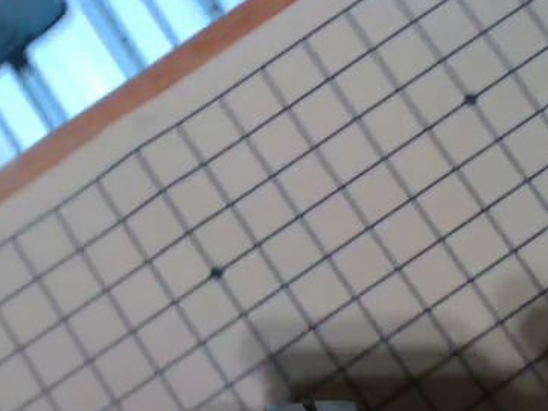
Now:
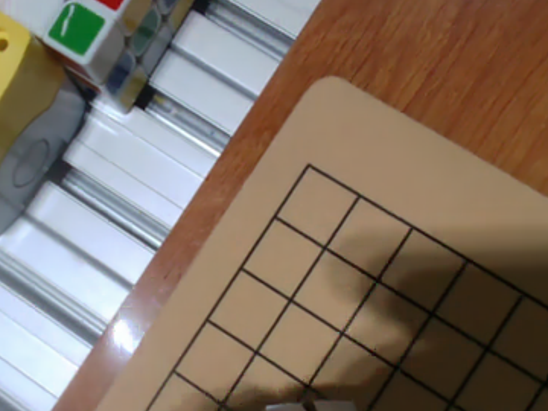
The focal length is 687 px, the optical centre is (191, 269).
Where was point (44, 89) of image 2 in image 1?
out of view
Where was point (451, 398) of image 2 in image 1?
[539, 110]
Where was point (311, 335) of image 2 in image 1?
[455, 29]
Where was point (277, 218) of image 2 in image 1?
out of view
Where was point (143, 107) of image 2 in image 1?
out of view
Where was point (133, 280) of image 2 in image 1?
out of view
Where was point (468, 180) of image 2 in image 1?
out of view
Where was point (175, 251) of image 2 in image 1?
out of view
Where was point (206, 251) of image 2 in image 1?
out of view
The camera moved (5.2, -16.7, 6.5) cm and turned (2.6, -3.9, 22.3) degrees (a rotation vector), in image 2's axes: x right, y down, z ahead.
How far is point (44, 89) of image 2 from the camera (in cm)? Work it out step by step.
Match in image 1: out of view, so can't triangulate
Estimated depth ≈ 24.1 cm
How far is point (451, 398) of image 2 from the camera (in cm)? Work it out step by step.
Match in image 1: (539, 110)
Lens distortion: small
With the camera's turn undone = (539, 110) rotated by (-2.6, 3.9, -22.3) degrees = (510, 6)
Disparity in y = 6 - 398 = -392 px
Pixels from centre = 6 - 269 = -263 px
Depth = (focal length * move down - pixels from centre * move ahead) / disparity = (687 * (-16.7) - (-263) * 6.5) / (-392) = (-11472.9 - (-1709.5)) / (-392) = -9763.4 / (-392) = 24.9 cm
